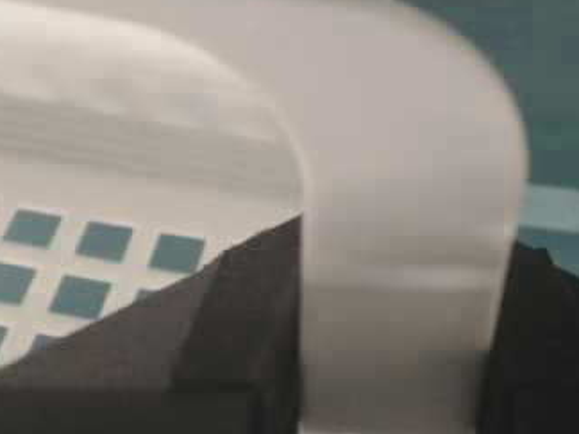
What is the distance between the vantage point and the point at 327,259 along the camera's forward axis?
0.367 feet

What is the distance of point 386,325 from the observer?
0.378 ft

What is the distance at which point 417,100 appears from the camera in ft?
0.334

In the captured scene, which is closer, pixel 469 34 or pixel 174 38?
pixel 174 38

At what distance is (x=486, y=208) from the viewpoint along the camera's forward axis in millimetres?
107

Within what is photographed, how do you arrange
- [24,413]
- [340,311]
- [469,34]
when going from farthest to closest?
[469,34], [340,311], [24,413]

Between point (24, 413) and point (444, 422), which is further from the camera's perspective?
point (444, 422)

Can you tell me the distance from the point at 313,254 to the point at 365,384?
1.7 cm

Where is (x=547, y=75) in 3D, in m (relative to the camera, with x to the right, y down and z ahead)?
(0.059, -0.033, 0.265)

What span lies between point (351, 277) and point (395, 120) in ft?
0.058

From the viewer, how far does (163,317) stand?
112 mm

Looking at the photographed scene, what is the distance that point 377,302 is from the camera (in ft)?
0.373

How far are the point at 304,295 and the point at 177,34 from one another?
29 millimetres

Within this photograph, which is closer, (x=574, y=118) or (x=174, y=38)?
(x=174, y=38)

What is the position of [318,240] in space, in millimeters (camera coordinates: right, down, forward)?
(3, 2, 111)

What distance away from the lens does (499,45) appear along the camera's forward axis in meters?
0.263

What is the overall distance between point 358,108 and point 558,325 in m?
0.030

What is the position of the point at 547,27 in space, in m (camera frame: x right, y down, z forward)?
(0.058, -0.043, 0.258)

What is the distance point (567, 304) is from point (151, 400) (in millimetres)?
47

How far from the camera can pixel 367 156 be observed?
0.105 meters

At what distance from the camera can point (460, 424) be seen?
4.73 inches

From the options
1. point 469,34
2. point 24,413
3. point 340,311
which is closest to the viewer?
point 24,413
